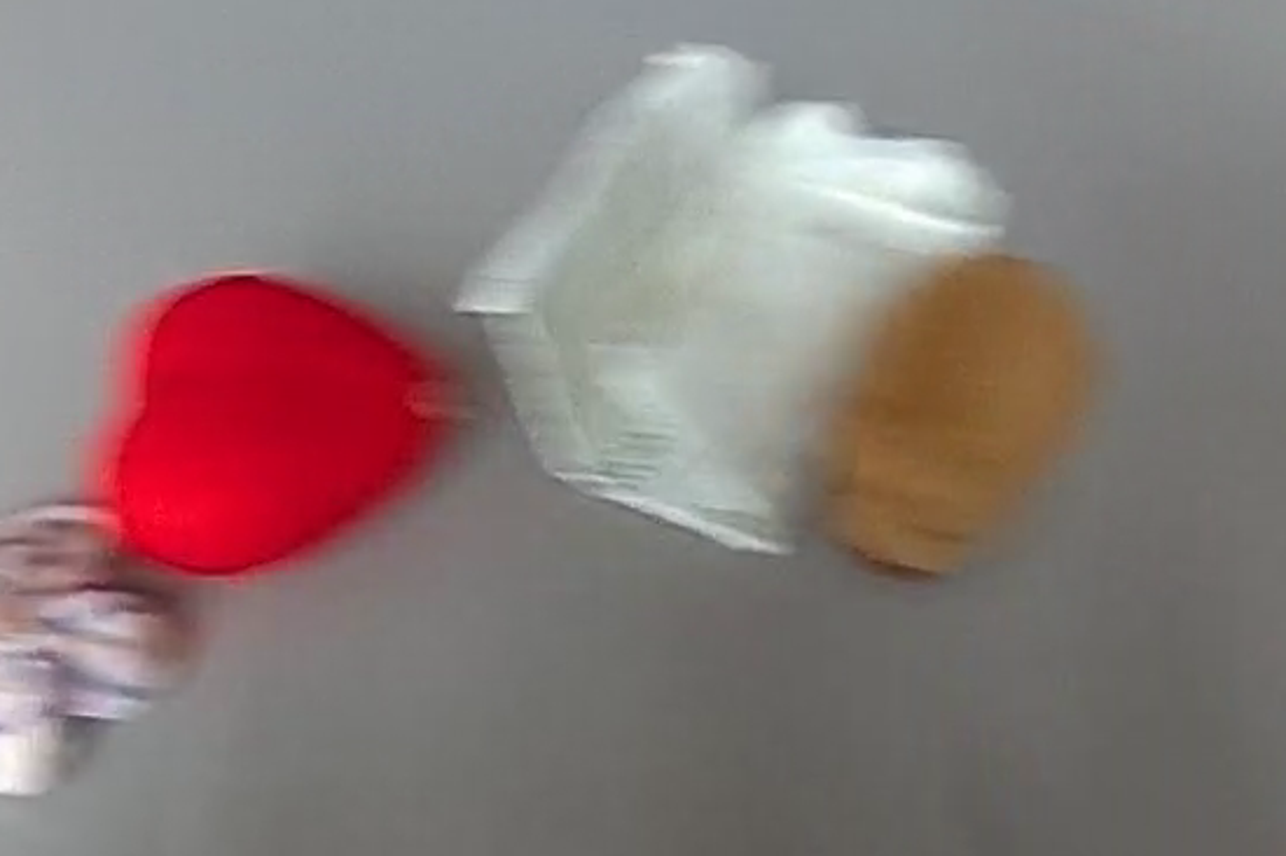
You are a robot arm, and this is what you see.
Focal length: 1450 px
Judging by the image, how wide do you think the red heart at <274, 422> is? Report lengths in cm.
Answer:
4.1
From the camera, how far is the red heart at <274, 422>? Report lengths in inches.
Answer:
7.3
